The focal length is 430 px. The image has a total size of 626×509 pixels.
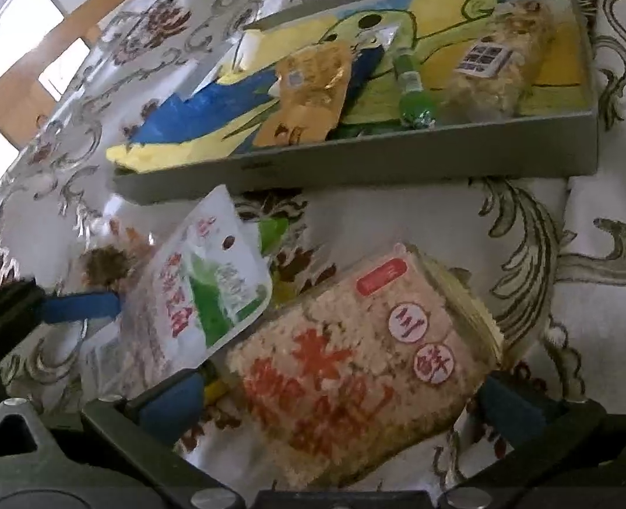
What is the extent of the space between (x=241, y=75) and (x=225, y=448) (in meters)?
0.37

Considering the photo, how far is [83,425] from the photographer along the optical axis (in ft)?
0.25

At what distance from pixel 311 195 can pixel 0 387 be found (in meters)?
0.21

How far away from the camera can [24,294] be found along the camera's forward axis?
238mm

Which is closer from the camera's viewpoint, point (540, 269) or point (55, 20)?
point (540, 269)

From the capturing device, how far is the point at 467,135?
7.05 inches

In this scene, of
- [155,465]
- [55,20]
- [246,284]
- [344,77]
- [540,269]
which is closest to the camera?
[155,465]

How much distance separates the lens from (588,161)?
6.44 inches

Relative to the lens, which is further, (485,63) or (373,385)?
(485,63)

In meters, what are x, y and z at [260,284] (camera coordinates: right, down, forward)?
(-0.023, 0.013, 0.189)

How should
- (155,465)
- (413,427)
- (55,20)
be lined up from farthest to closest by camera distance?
1. (55,20)
2. (413,427)
3. (155,465)

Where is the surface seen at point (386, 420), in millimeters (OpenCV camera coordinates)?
(26, 59, 147)

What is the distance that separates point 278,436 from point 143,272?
142 mm

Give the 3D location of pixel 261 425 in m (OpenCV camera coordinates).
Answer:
(-0.021, 0.068, 0.165)

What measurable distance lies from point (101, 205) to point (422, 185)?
0.28 m

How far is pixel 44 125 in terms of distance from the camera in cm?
50.6

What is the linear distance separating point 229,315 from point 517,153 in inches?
5.82

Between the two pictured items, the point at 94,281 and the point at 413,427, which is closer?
the point at 413,427

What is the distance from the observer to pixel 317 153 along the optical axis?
0.738 ft

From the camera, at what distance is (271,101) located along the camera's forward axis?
1.186 feet

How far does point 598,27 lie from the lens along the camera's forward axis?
200mm

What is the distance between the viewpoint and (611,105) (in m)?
0.17

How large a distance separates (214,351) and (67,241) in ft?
0.83
